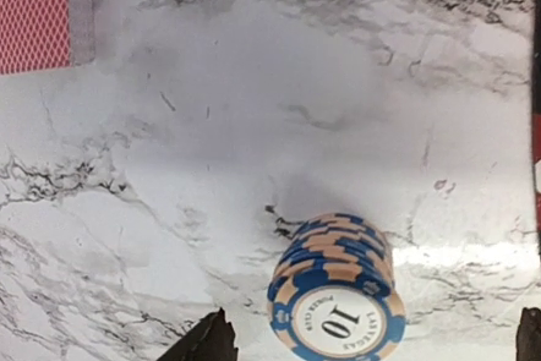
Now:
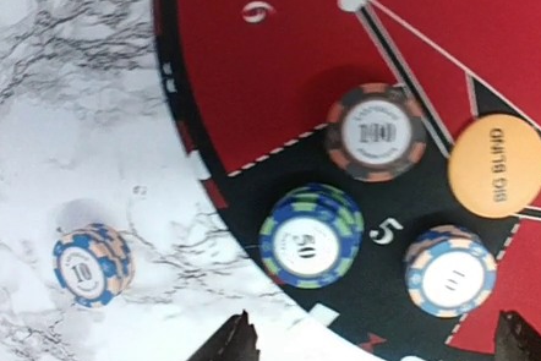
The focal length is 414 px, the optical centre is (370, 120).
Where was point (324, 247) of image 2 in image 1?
out of view
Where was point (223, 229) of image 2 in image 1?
[532, 252]
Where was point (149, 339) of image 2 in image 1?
hidden
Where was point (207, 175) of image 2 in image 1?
out of view
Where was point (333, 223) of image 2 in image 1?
out of view
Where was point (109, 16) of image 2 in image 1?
out of view
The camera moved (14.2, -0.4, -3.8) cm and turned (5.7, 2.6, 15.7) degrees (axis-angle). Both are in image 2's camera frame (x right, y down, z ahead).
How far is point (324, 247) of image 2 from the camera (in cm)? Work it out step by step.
Same point in image 1: out of view, so can't triangulate
Estimated depth ≈ 16.9 cm
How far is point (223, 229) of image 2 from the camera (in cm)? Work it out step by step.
Same point in image 1: (532, 252)
Lens distortion: too large to triangulate
Estimated depth ≈ 18.6 cm
